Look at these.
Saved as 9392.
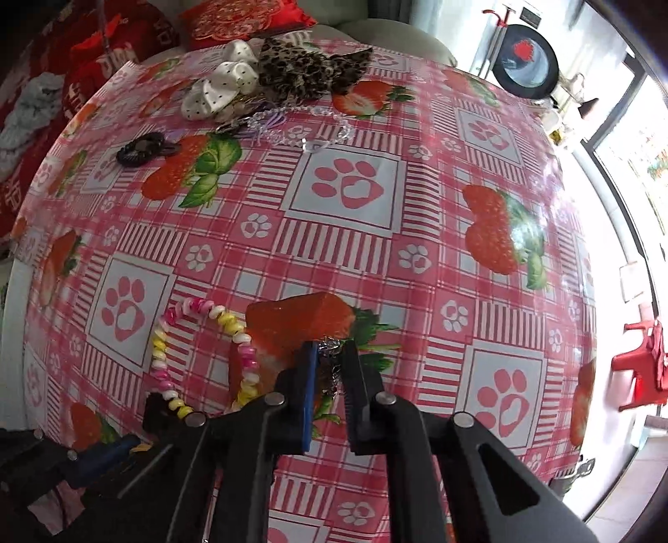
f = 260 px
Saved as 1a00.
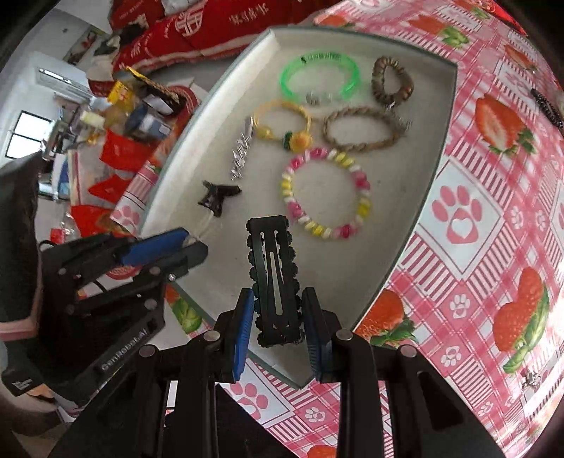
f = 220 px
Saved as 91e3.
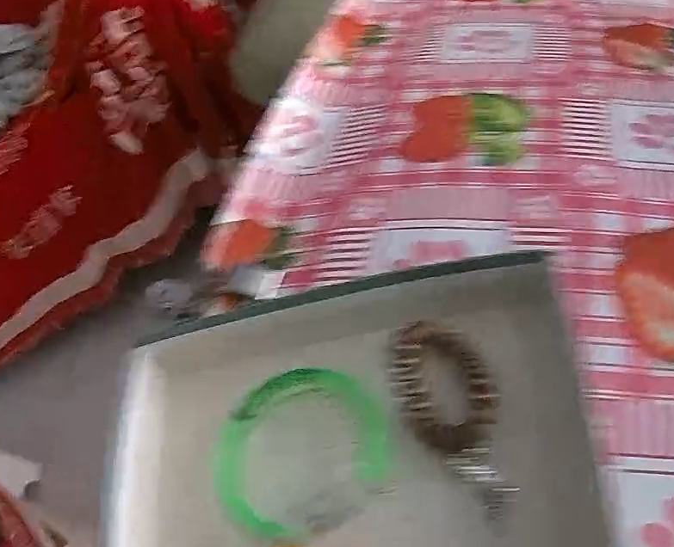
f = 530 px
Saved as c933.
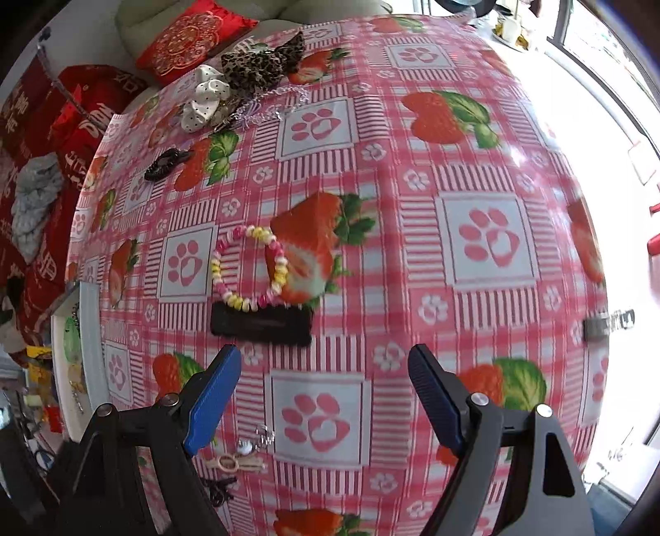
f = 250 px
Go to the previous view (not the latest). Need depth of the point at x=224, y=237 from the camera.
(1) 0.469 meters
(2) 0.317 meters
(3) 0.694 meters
2
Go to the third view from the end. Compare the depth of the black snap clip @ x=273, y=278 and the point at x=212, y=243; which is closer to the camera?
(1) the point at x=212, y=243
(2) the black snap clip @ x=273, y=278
2
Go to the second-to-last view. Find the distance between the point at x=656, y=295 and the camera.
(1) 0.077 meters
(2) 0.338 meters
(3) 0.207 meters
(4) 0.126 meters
3
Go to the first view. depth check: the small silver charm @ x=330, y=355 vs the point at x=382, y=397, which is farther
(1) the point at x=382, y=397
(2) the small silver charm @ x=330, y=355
2
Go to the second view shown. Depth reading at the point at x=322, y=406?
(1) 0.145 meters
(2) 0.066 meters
1
